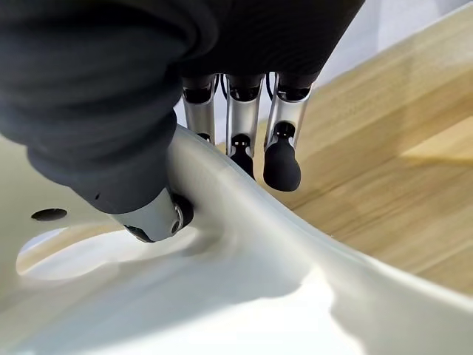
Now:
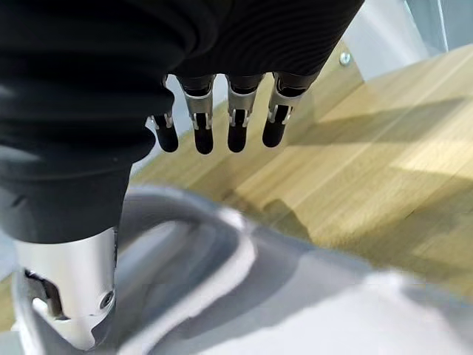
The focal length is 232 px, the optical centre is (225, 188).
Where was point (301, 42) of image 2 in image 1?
on the gripper
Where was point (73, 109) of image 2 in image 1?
on the gripper
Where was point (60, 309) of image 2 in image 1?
on the gripper
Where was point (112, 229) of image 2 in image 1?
on the gripper
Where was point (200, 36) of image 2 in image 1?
on the gripper
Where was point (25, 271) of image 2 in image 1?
on the gripper
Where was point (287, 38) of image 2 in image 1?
on the gripper
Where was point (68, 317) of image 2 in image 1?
moved
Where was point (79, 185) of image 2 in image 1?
on the gripper
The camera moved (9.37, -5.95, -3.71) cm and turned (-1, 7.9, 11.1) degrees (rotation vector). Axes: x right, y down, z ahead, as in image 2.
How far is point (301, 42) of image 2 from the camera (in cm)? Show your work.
In image 1: it moves with the camera, so can't triangulate
Depth by eye: about 6.8 cm
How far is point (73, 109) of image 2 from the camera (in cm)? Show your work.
In image 1: it moves with the camera, so can't triangulate
Depth by eye: about 4.4 cm
